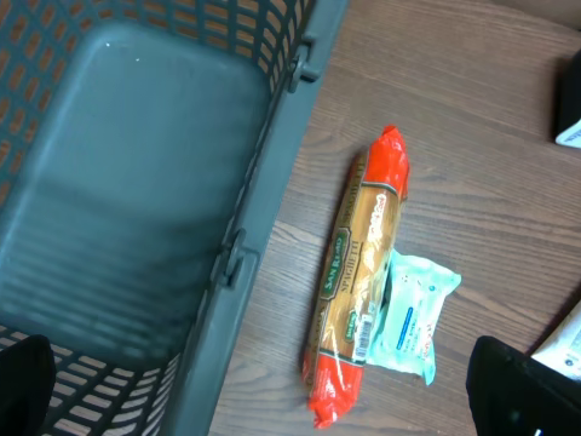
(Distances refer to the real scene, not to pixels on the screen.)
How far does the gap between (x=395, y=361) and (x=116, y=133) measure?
392 mm

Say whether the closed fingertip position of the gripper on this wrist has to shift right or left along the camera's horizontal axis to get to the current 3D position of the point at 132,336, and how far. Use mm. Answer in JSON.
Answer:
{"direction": "left", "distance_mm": 156}

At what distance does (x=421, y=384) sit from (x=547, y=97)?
0.395m

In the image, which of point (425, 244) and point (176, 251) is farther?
point (425, 244)

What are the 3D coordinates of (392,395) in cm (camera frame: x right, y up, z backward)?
(11.3, -19.8, -44.7)

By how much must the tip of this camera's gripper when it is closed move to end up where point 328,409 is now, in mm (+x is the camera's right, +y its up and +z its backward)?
(45, -148, -281)

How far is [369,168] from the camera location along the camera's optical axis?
1.404 feet

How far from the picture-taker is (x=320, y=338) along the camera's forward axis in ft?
1.293

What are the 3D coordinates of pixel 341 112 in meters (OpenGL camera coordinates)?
(0.062, 0.130, -0.490)

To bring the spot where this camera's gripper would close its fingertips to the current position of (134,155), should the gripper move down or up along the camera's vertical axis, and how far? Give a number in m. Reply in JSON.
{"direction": "up", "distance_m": 0.104}

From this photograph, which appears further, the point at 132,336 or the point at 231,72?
the point at 231,72

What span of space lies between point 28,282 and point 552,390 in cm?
45.4

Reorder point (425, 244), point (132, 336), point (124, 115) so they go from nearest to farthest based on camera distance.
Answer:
point (132, 336)
point (124, 115)
point (425, 244)

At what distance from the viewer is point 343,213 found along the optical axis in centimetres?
44.0

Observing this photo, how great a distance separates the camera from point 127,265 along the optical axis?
40.6cm

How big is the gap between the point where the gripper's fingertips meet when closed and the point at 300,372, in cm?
36.8

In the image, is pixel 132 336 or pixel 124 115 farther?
pixel 124 115

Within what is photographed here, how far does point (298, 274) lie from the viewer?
0.452 m

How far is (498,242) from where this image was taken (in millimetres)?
492

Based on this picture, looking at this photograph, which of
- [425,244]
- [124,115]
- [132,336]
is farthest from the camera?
[425,244]

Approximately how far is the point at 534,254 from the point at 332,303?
0.269m

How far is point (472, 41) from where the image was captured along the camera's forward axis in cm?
53.1

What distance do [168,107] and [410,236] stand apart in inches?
12.57

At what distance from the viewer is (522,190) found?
50.7cm

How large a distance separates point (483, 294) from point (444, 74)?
0.908 feet

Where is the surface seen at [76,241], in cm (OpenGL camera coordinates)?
(-23.0, -2.5, -40.2)

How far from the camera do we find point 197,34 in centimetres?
43.0
